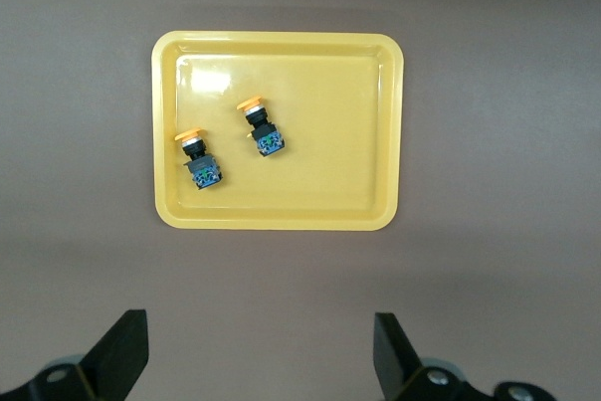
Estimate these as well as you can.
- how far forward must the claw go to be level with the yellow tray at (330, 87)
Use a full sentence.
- The yellow tray at (330, 87) lies ahead of the gripper tips, along the gripper axis, by 39 centimeters.
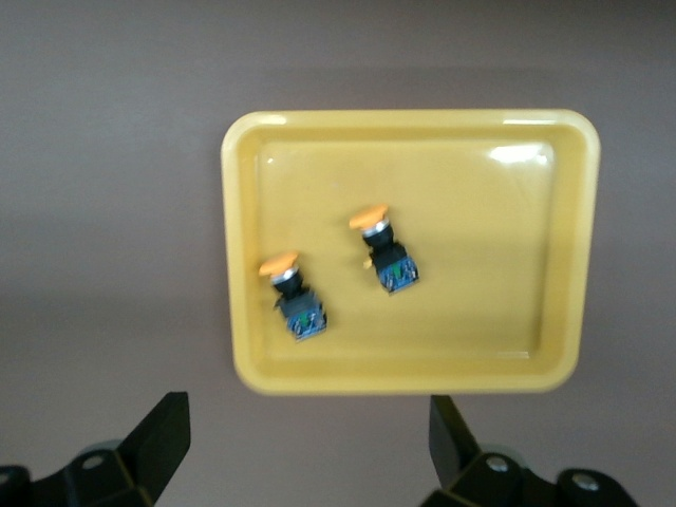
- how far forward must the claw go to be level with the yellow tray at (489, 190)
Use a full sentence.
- The yellow tray at (489, 190) lies ahead of the gripper tips, along the gripper axis, by 24 centimeters.
